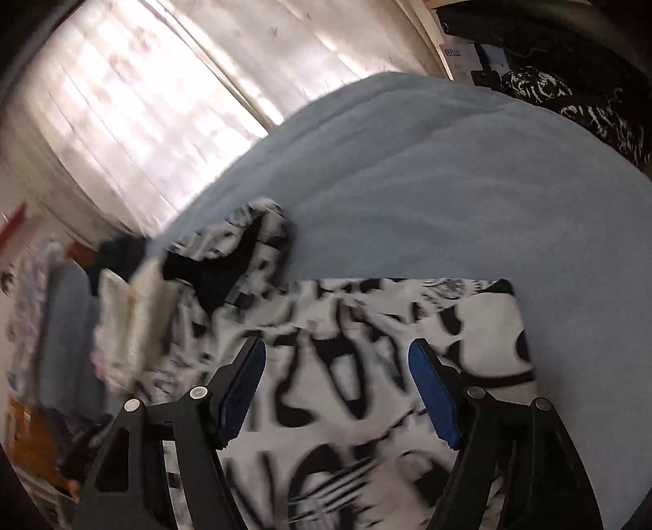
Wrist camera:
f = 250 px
(1) From where this photo was taken, how far away is the spot at (196, 370) (cm)?
Solution: Somewhere near 34.5 centimetres.
(2) Tell me the distance from the camera to the spot at (181, 120). Answer in cm.
Solution: About 95.6 centimetres.
(3) Depth to the spot at (215, 424), please. Answer in cm.
Solution: It's roughly 6.3 centimetres from the lens.
(4) What's the straight distance from the spot at (220, 425) over to the spot at (196, 370) (cm)?
Solution: Around 35.3 centimetres.
(5) closer to camera: the spot at (472, 471) or the spot at (220, 425)?
Solution: The nearer one is the spot at (472, 471).
(6) Report the depth difference of the spot at (121, 243) with respect to the spot at (286, 489). Answer in cm.
Solution: Roughly 94.7 centimetres farther from the camera.
